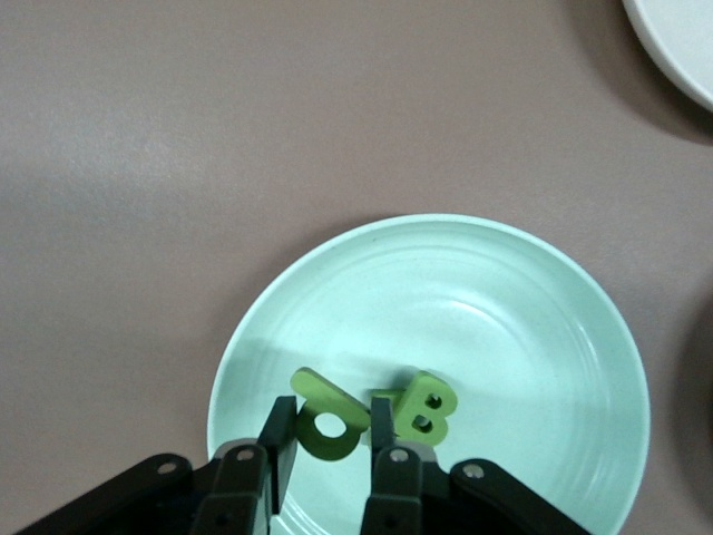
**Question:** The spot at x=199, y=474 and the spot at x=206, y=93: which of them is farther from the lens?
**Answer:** Of the spot at x=199, y=474 and the spot at x=206, y=93, the more distant from the viewpoint is the spot at x=206, y=93.

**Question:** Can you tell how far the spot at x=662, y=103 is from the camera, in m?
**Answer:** The spot at x=662, y=103 sits 0.208 metres from the camera.

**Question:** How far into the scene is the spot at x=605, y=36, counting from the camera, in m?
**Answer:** The camera is separated from the spot at x=605, y=36 by 0.204 metres.

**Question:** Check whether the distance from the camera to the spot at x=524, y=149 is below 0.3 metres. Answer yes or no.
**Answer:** yes

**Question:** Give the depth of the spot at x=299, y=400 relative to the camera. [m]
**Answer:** Judging by eye, the spot at x=299, y=400 is 0.198 metres from the camera.

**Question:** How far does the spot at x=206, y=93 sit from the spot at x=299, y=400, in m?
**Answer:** In the real scene, the spot at x=299, y=400 and the spot at x=206, y=93 are separated by 0.149 metres, point to point.

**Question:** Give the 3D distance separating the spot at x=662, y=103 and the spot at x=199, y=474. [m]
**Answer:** The straight-line distance between the spot at x=662, y=103 and the spot at x=199, y=474 is 0.252 metres.

